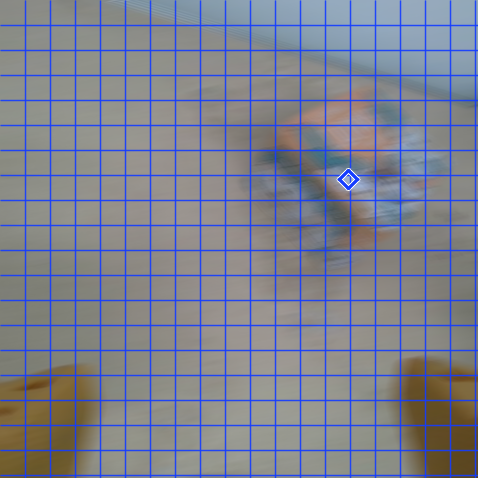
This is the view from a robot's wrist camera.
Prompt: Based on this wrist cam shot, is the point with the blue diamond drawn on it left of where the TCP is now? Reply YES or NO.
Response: NO

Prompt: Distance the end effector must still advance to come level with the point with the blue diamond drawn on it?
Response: around 242 millimetres

